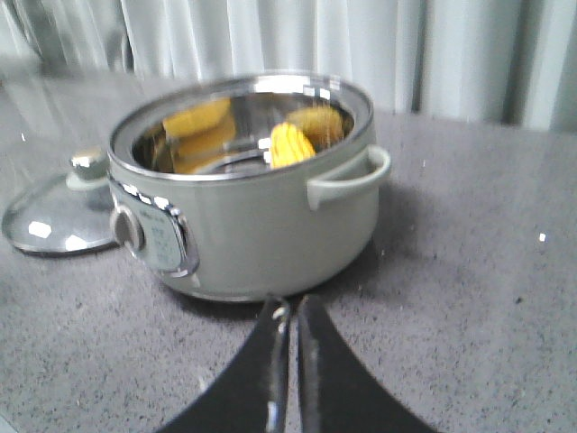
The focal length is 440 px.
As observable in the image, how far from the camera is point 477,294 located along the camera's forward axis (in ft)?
1.227

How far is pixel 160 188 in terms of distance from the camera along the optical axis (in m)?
0.325

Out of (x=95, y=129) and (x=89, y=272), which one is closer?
(x=89, y=272)

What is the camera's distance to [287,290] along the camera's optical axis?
36.6 centimetres

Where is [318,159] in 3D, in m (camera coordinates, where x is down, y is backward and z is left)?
(-0.035, -0.318, -0.019)

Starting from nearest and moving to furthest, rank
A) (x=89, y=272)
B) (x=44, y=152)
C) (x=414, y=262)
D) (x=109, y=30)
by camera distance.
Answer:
(x=414, y=262)
(x=89, y=272)
(x=44, y=152)
(x=109, y=30)

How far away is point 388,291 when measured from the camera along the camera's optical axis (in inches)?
15.24

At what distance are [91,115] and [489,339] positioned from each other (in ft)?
2.626

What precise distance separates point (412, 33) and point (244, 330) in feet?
1.646

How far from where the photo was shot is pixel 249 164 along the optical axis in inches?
20.29

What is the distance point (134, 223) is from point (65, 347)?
0.400 feet

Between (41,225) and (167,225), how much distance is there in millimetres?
283

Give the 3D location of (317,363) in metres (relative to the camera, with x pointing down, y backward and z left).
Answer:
(0.028, -0.081, -0.005)

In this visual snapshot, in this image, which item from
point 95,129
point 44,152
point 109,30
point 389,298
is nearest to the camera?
point 389,298

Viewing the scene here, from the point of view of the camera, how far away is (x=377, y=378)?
315 millimetres

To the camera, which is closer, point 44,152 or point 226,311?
point 226,311

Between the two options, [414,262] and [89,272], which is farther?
[89,272]

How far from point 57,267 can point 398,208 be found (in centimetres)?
37.1

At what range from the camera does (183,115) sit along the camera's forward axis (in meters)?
0.474

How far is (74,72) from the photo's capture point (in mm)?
1162

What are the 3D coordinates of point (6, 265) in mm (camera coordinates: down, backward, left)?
(62, -473, 303)

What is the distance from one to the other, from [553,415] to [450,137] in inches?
16.68

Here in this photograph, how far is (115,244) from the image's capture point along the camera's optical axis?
48.7cm
